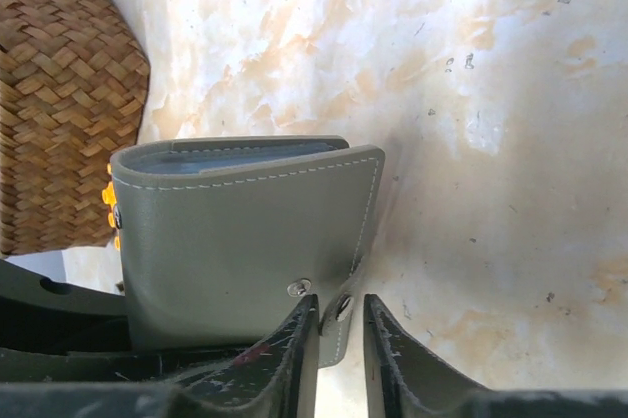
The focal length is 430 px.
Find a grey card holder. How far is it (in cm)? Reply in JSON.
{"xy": [245, 212], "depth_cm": 11.8}
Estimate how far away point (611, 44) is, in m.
0.103
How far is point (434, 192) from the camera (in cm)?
14.5
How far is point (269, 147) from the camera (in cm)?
13.2
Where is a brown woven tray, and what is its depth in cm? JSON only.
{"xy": [48, 59], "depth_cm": 23.7}
